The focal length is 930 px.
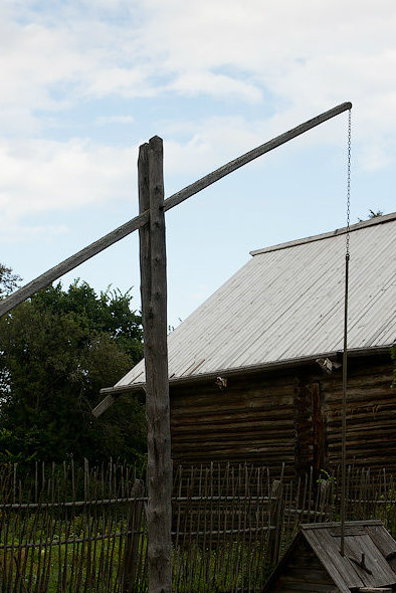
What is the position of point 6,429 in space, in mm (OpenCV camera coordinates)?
(-7915, 5509, 38226)

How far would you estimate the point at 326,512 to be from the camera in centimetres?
1386

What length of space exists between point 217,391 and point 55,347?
2179 cm

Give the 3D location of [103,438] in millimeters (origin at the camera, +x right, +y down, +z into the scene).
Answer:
(-4167, 6242, 40577)

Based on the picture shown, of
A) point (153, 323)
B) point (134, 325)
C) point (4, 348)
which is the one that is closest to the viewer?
point (153, 323)

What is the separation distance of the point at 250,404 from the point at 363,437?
9.98 feet

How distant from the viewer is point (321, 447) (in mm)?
18843

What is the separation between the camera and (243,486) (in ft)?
45.3

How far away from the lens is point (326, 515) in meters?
13.8

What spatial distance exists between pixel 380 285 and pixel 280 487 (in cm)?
789

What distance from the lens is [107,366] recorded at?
41625mm

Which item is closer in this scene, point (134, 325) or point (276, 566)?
point (276, 566)

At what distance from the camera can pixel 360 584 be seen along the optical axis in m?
11.0

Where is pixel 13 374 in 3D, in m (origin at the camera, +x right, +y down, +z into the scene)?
(-8.23, 3.48, 41.32)

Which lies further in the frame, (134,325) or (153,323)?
(134,325)

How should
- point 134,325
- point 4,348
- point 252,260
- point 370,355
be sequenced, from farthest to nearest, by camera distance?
point 134,325, point 4,348, point 252,260, point 370,355

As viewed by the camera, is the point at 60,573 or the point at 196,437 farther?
the point at 196,437

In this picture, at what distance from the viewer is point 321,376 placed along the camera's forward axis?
19037mm

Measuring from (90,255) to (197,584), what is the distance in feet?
16.8

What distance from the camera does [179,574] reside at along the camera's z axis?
40.0 feet

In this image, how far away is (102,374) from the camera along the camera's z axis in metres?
41.4

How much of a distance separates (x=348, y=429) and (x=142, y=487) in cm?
741

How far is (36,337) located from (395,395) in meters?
26.5
